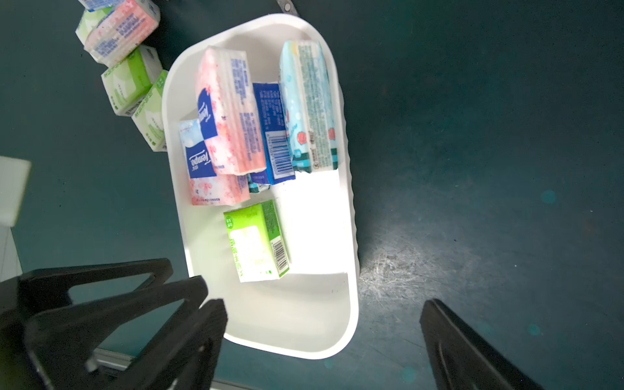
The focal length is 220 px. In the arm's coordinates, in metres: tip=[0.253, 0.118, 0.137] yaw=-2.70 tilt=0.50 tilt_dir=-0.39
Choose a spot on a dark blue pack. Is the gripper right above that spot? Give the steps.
Dark blue pack: pixel (273, 135)
Where the gripper would land: (358, 255)
Offset right in the picture ~ -0.071 m
Offset up in the picture ~ 0.084 m
Picture right, in the arm's axes = (cos(yaw), sin(yaw)) = (cos(-2.70), sin(-2.70)) = (-0.904, -0.427)
Picture up, in the arm's axes = (-sin(yaw), cos(yaw)) = (0.427, -0.904)
Move = offset right * picture right + offset up * picture up = -0.071 * (-0.904, -0.427) + 0.084 * (0.427, -0.904) = (0.100, -0.046) m
New position = tip + move = (0.253, 0.118) + (0.100, -0.046) = (0.353, 0.072) m
Distance to move = sqrt(0.100**2 + (-0.046)**2) = 0.110 m
Lined up (within 0.02 m)? 0.110 >= 0.02, so no
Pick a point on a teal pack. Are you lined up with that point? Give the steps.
Teal pack: pixel (307, 108)
Where the gripper would land: (358, 255)
Offset right in the picture ~ -0.029 m
Offset up in the picture ~ 0.095 m
Picture right, in the arm's axes = (cos(yaw), sin(yaw)) = (cos(-2.70), sin(-2.70)) = (-0.904, -0.427)
Picture up, in the arm's axes = (-sin(yaw), cos(yaw)) = (0.427, -0.904)
Move = offset right * picture right + offset up * picture up = -0.029 * (-0.904, -0.427) + 0.095 * (0.427, -0.904) = (0.067, -0.073) m
New position = tip + move = (0.253, 0.118) + (0.067, -0.073) = (0.320, 0.045) m
Distance to move = sqrt(0.067**2 + (-0.073)**2) = 0.099 m
Lined up (within 0.02 m)? 0.099 >= 0.02, so no
